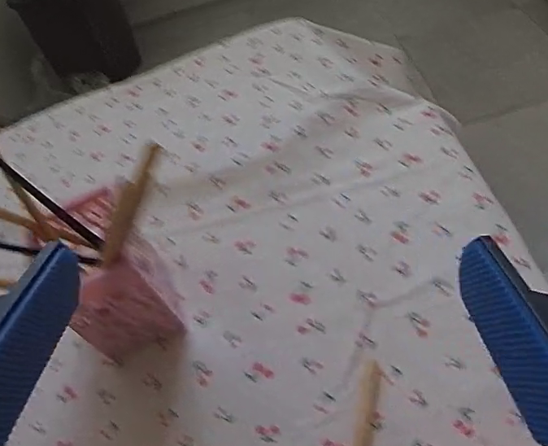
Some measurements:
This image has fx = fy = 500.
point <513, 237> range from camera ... 34.8cm
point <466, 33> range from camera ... 92.2cm
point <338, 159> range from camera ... 44.0cm
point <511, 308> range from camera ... 9.3cm
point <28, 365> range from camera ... 9.0cm
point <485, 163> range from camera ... 71.9cm
